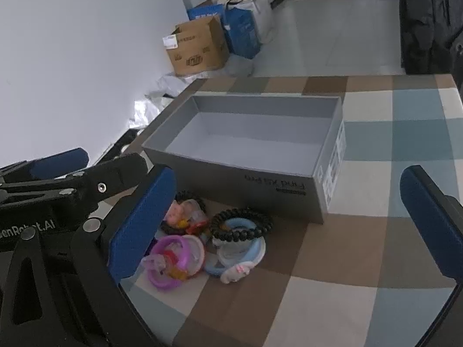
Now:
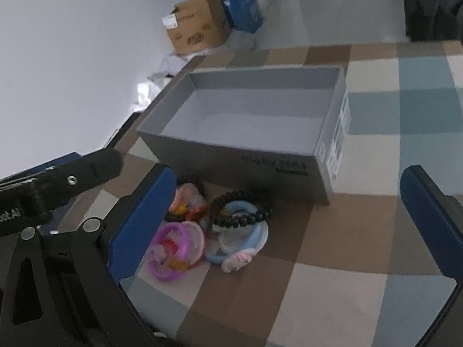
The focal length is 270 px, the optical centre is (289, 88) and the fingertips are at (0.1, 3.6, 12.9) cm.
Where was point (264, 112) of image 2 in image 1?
[263, 136]
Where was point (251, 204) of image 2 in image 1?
[250, 221]
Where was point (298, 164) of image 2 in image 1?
[297, 184]
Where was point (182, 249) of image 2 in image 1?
[182, 260]
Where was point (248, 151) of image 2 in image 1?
[249, 170]
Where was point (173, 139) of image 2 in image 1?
[176, 156]
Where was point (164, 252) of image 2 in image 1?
[164, 262]
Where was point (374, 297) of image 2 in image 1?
[365, 308]
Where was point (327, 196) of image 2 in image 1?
[322, 215]
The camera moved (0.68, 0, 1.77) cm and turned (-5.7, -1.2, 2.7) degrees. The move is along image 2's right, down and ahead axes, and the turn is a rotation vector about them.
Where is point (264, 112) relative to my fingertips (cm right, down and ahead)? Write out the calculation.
Same point in image 1: (263, 136)
Lens distortion: small
Without the rotation = (263, 136) rotated by (5.7, 1.2, -2.7) degrees = (271, 110)
Shift in x = 271 - 264 = 7 px, too small to triangulate
Estimated depth: about 29.2 cm
Right of the camera = (x - centre x) * depth / focal length = (264 - 289) * 29.2 / 270 = -2.7 cm
Down from the camera = (y - centre y) * depth / focal length = (112 - 88) * 29.2 / 270 = 2.6 cm
Offset = (right, down, depth) - fingertips = (-2.7, 2.6, 29.2) - (0.1, 3.6, 12.9) = (-2.8, -1.0, 16.3) cm
Is that point where the fingertips would close? no
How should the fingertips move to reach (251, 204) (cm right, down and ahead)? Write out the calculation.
Same point in image 1: (250, 221)
Lens distortion: too large to triangulate
Estimated depth: about 19.5 cm
Right of the camera: about -3.0 cm
Down from the camera: about 9.0 cm
Offset = (right, down, depth) - fingertips = (-3.0, 9.0, 19.5) - (0.1, 3.6, 12.9) = (-3.1, 5.4, 6.6) cm
Is that point where the fingertips would close? no
